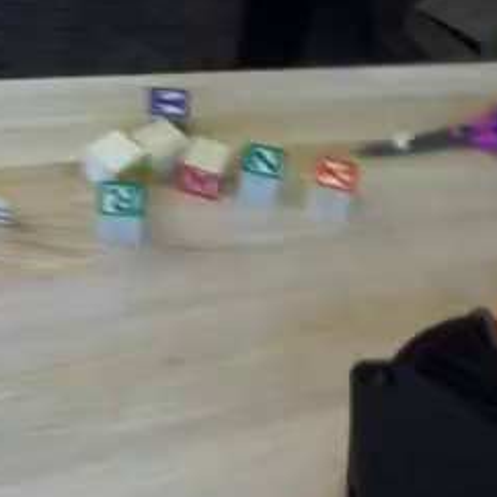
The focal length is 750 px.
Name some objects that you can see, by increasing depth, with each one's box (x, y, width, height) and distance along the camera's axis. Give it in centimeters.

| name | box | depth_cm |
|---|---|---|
| wooden alphabet block | [94, 181, 54, 65] | 49.4 |
| green card | [97, 181, 49, 37] | 49.6 |
| wooden alphabet block | [82, 131, 66, 52] | 51.5 |
| wooden alphabet block | [177, 138, 53, 61] | 52.8 |
| wooden alphabet block | [129, 119, 62, 60] | 53.0 |
| wooden alphabet block | [238, 144, 50, 61] | 54.0 |
| green card | [242, 144, 43, 35] | 54.2 |
| wooden alphabet block | [148, 88, 43, 37] | 55.1 |
| wooden alphabet block | [306, 156, 53, 66] | 55.2 |

